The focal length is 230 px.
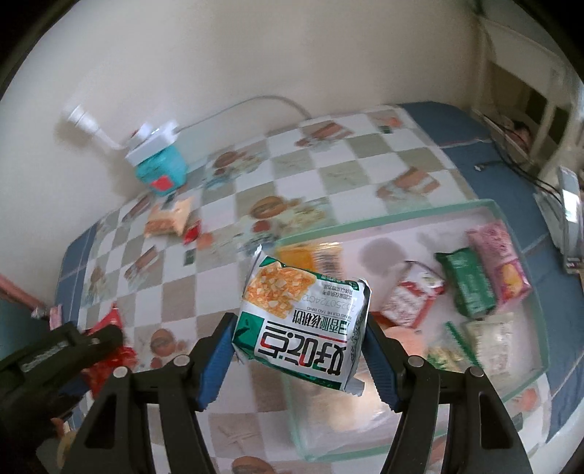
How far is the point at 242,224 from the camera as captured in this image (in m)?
0.305

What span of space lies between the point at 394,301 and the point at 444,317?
0.068 m

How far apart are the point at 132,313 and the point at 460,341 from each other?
1.450 feet

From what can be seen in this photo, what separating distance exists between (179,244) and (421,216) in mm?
340

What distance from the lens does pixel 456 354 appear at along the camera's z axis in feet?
0.514

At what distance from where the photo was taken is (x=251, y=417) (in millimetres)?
190

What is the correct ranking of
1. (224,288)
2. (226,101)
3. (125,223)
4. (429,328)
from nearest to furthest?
(429,328) < (224,288) < (226,101) < (125,223)

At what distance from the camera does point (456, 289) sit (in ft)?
0.602

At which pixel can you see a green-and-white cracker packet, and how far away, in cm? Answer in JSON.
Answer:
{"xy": [303, 321], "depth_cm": 9.9}

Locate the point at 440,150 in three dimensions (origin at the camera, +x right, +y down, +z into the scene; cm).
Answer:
(24.3, -17.9, 29.0)

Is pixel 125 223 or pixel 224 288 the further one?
pixel 125 223

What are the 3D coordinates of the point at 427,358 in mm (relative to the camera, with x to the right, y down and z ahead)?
(117, 91, 161)

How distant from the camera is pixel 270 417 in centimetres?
18.7

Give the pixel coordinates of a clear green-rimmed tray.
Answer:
(409, 213)

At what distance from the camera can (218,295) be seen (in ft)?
0.865

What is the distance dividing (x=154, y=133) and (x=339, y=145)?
0.326m

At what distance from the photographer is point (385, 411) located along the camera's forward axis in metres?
0.165

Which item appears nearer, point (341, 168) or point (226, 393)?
point (226, 393)

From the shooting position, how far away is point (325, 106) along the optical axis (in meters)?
0.377
